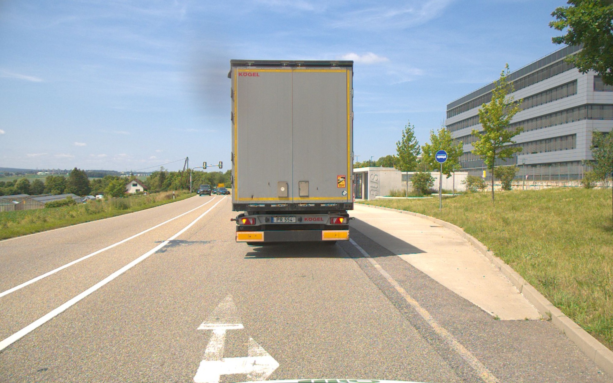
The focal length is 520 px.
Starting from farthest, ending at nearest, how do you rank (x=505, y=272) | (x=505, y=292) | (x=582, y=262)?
(x=505, y=272) > (x=582, y=262) > (x=505, y=292)

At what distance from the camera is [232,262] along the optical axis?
1024 centimetres

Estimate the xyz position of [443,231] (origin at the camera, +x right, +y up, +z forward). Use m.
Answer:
(4.46, -1.39, 17.40)

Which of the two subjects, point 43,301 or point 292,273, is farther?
point 292,273

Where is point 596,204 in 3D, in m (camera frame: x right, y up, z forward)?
(10.05, -0.55, 18.15)

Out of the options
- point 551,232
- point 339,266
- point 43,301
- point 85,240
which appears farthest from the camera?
point 85,240

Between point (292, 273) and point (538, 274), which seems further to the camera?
point (292, 273)

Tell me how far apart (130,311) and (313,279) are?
10.2 feet

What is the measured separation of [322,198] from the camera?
10452 millimetres

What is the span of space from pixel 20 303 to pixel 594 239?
10.7m

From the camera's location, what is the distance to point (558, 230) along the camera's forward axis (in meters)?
12.7

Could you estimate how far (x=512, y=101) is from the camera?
24949 mm

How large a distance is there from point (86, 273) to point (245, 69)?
4726 millimetres

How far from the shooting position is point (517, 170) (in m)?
44.6

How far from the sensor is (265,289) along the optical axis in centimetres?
775

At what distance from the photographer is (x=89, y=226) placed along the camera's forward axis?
2098 centimetres

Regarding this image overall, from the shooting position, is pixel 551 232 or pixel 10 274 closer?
pixel 10 274

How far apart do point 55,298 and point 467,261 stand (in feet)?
24.7

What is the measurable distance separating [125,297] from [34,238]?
36.9 ft

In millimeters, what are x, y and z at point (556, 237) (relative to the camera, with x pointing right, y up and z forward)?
(5351, -1031, 11276)

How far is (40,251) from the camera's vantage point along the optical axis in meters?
12.7

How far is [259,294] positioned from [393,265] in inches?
137

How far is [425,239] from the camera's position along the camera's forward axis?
48.4ft
